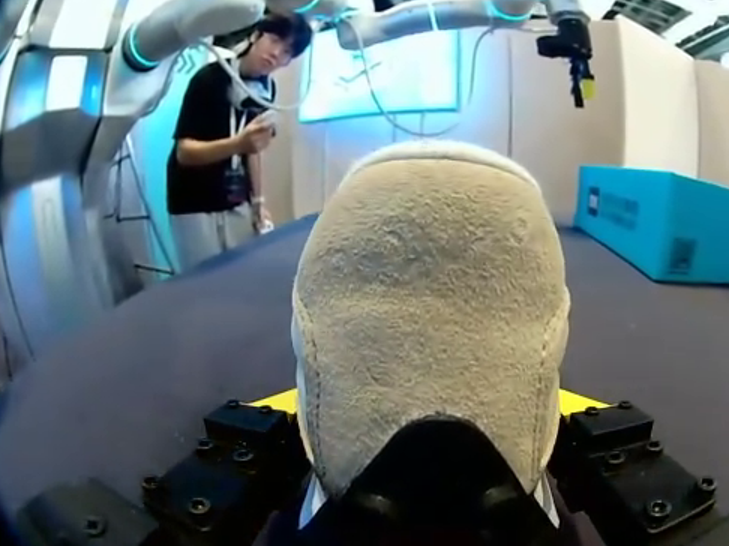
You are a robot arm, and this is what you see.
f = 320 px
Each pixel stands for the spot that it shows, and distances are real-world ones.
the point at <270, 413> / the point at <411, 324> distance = 5.4 cm.
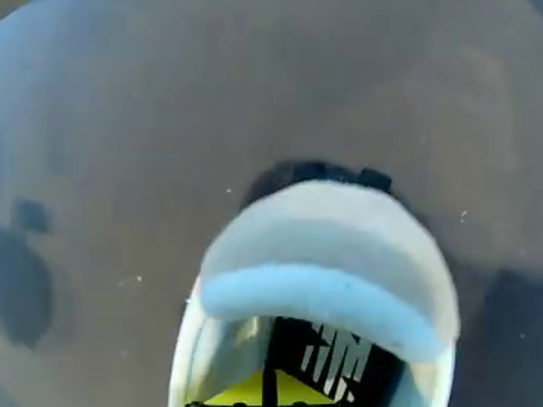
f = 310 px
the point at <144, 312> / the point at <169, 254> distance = 4.2 cm.
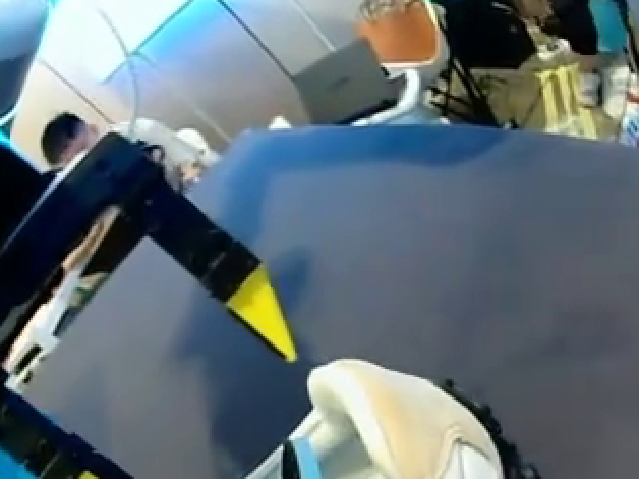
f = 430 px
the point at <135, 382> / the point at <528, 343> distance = 43.0 cm.
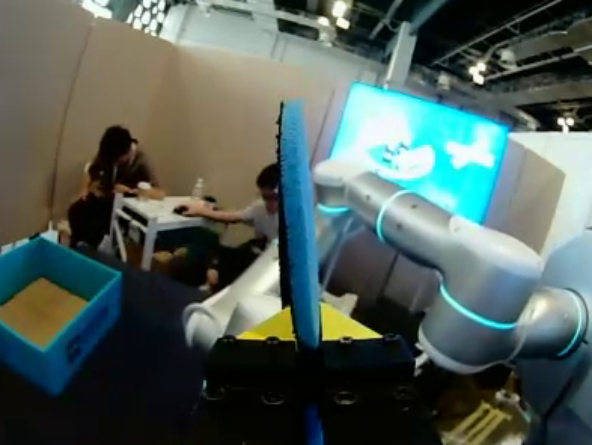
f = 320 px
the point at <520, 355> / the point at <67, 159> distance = 276.9 cm.
